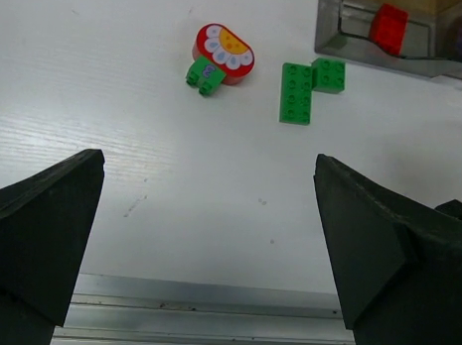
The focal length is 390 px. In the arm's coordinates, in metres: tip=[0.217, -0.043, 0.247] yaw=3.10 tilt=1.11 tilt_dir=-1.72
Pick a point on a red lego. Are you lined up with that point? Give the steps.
Red lego: pixel (388, 24)
Spot straight below the gripper: (161, 186)
Error right in the image ≈ 0.243 m
Error up in the image ≈ 0.183 m
Image right, in the arm's axes = (cos(yaw), sin(yaw)) = (cos(3.10), sin(3.10)) = (-0.999, 0.042)
Image up, in the arm's axes = (-sin(yaw), cos(yaw)) = (-0.042, -0.999)
Move = error right × image right + error up × image up = 0.243 × (-0.999, 0.042) + 0.183 × (-0.042, -0.999) = (-0.250, -0.173) m
New position = tip + move = (0.217, -0.043) + (-0.250, -0.173) = (-0.033, -0.216) m
Length of the move = √((-0.250)² + (-0.173)²) = 0.304 m
Lined up (within 0.02 m)? 0.304 ≥ 0.02, so no
